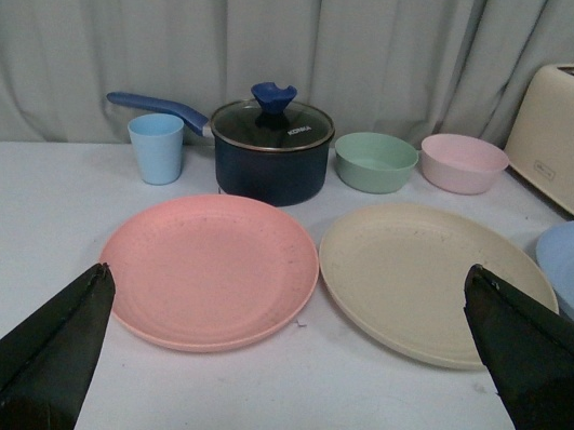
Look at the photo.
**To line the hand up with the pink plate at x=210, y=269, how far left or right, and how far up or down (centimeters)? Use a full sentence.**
For a straight-on approach to the pink plate at x=210, y=269, shift the end effector 4.2 cm left and 24.7 cm down.

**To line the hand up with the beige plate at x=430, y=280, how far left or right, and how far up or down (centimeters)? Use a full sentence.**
For a straight-on approach to the beige plate at x=430, y=280, shift the end effector 19.0 cm right and 24.9 cm down.

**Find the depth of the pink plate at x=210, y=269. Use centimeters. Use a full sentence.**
In this image, the depth of the pink plate at x=210, y=269 is roughly 46.2 cm.

